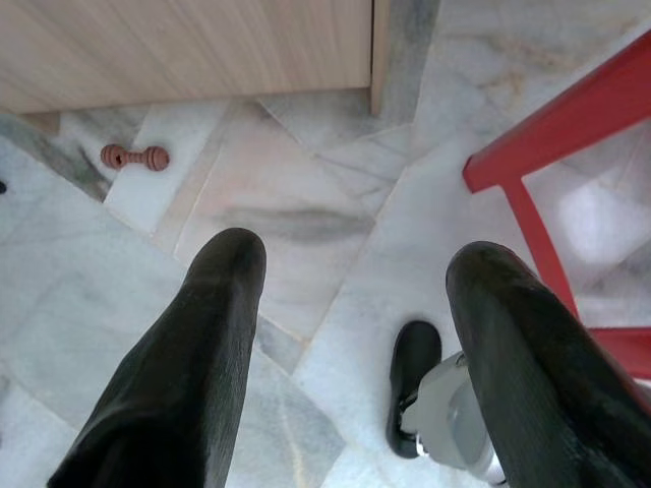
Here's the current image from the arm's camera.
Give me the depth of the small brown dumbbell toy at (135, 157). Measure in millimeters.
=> Approx. 689 millimeters
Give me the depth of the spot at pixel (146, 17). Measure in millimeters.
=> Approx. 415 millimeters
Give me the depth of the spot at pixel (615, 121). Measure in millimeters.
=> Approx. 335 millimeters
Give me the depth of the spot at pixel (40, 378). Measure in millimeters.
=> Approx. 683 millimeters
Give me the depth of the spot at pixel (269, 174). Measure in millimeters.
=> Approx. 673 millimeters
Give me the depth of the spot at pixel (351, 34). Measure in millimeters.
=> Approx. 449 millimeters
